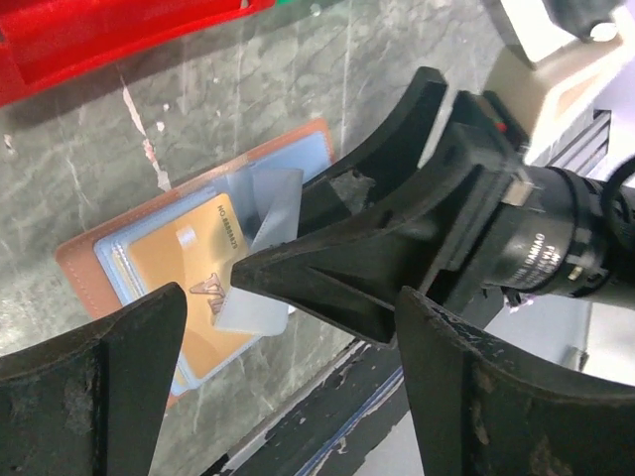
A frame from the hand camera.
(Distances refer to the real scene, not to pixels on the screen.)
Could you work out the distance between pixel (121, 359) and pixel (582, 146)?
66 cm
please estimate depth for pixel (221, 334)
23 cm
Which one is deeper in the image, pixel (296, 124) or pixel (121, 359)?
pixel (296, 124)
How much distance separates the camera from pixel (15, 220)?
16 cm
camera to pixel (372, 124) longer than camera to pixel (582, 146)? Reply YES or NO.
NO
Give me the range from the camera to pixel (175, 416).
23 cm
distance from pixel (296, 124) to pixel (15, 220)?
14 cm
